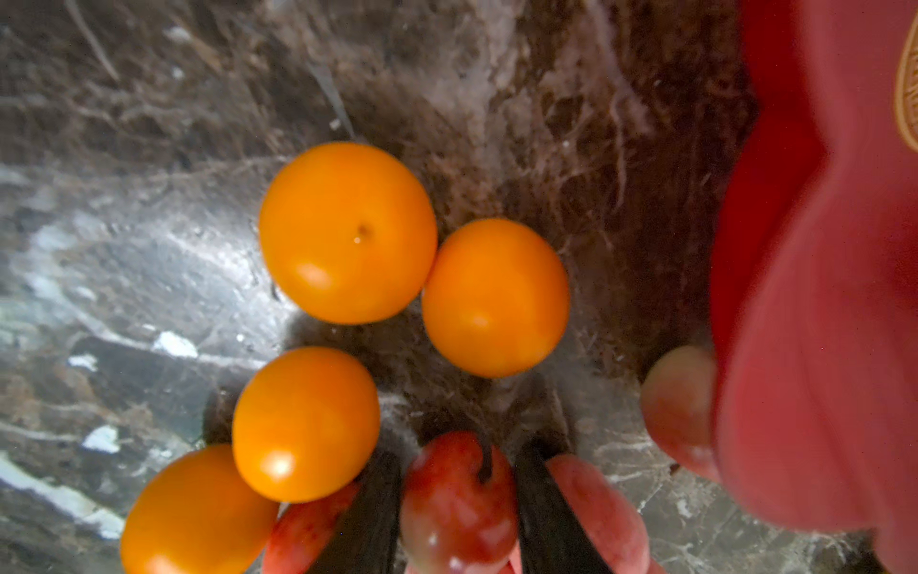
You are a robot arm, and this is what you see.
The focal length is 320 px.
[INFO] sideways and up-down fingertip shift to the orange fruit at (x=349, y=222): Left 1 in, then up 3 in.
